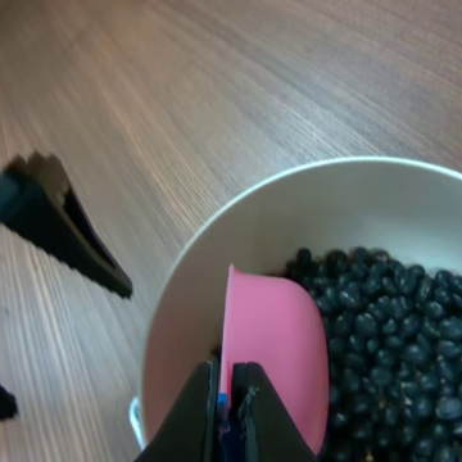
gripper axis vs the bowl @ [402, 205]: inside 4 cm? Nope
Quick check: fingertips to the bowl, along the approach axis, how far? Use centimeters. 9.7
